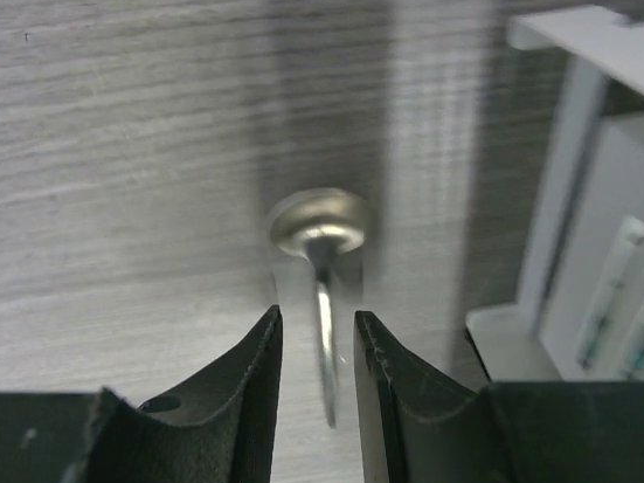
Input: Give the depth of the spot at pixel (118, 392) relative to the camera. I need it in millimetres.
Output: about 174 millimetres
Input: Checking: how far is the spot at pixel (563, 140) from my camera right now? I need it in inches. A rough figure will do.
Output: about 5 inches
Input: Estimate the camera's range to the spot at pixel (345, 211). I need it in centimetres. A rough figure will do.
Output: about 13 centimetres
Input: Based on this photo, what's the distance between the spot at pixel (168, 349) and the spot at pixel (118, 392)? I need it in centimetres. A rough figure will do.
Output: about 3 centimetres
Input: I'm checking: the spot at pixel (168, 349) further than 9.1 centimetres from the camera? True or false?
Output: true
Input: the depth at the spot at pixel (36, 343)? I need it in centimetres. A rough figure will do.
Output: about 15 centimetres
